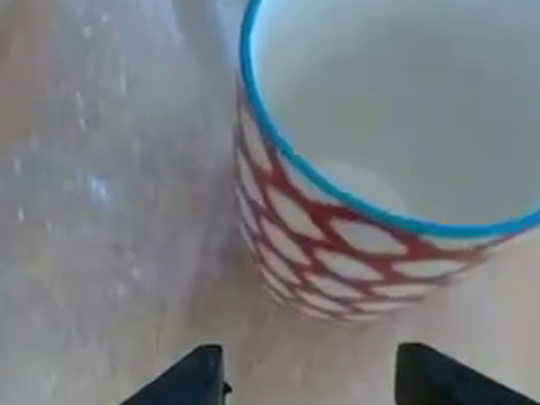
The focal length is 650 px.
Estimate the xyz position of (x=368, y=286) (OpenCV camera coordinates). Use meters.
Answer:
(0.025, 0.022, 0.163)

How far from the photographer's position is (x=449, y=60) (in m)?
0.190

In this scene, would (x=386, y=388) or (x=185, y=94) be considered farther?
(x=185, y=94)

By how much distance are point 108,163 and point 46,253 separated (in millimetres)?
41

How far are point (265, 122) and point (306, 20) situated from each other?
49 millimetres

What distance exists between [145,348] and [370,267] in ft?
0.311

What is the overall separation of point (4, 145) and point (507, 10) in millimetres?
175

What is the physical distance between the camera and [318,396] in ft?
0.700

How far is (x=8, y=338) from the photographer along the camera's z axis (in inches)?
8.18

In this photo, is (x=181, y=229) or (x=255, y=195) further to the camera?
(x=181, y=229)

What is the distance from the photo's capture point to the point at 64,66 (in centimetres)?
25.8

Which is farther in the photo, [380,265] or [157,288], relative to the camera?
[157,288]

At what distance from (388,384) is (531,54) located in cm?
11.3

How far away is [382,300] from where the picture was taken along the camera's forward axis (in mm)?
172

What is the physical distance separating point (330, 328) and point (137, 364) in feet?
0.222

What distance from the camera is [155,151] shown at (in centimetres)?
24.6

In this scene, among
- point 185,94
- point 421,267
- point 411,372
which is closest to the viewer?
point 411,372

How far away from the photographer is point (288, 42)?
0.583ft

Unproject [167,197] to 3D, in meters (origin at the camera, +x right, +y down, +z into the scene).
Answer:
(-0.038, -0.002, 0.238)

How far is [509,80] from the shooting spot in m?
0.179

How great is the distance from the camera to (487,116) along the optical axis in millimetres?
190

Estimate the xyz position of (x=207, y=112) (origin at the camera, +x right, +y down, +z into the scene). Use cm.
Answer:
(-2.5, -3.5, 25.7)

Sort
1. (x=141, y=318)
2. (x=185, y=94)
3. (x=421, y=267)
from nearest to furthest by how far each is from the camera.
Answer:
(x=421, y=267)
(x=141, y=318)
(x=185, y=94)
